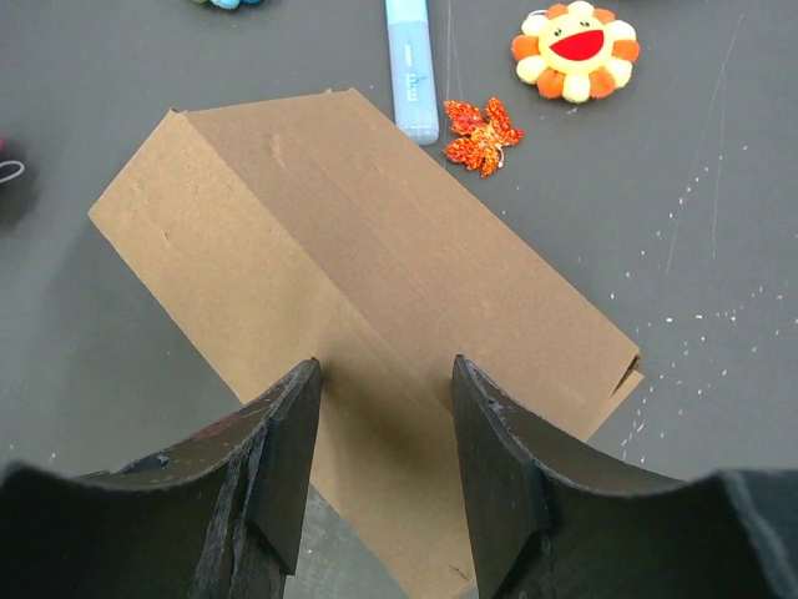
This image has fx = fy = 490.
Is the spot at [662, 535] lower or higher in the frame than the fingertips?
lower
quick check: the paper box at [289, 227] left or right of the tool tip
left
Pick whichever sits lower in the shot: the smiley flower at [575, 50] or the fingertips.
the fingertips
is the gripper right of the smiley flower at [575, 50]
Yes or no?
no
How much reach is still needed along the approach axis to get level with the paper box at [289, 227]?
roughly 0.037m
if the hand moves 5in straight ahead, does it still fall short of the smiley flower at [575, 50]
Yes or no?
yes
